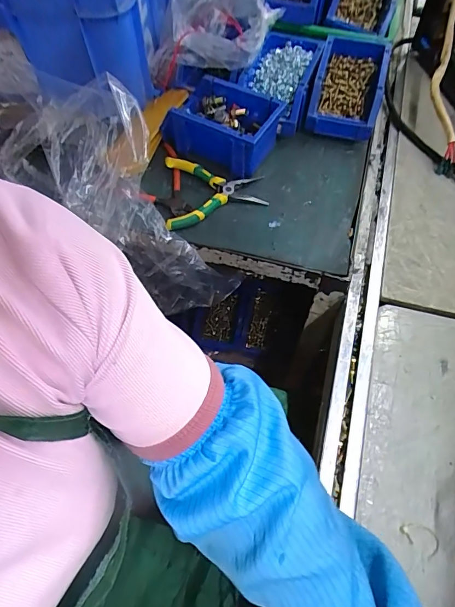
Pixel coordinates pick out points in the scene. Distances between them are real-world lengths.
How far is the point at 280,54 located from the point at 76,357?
615 millimetres

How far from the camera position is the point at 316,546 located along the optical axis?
0.267 m

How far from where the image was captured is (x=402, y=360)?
47.2 centimetres

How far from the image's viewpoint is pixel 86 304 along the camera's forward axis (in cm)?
20.4

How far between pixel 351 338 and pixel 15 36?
1.952 feet

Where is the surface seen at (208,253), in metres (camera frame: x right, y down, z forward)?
(-0.025, -0.067, 0.533)

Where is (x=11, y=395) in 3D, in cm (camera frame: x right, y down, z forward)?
(-10.1, 4.3, 18.6)

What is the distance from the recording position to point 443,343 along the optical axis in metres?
0.481

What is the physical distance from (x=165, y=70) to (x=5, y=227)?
0.539 meters

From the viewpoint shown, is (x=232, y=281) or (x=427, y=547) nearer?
(x=427, y=547)

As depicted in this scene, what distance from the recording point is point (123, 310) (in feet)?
0.742

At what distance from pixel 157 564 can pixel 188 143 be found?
0.543 m

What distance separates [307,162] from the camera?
59.4 cm

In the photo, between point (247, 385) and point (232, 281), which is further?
point (232, 281)

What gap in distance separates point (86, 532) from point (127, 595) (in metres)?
0.197

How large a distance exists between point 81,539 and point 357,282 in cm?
41.6

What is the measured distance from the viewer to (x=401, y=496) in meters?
0.397

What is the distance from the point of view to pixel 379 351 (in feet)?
1.562

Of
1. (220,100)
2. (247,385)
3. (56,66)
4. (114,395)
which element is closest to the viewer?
(114,395)

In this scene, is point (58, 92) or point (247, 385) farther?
point (58, 92)

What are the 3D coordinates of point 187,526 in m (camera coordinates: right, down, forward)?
(-0.026, 0.144, 0.256)

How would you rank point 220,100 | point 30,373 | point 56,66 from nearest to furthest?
point 30,373 → point 56,66 → point 220,100

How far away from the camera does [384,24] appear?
2.337 feet
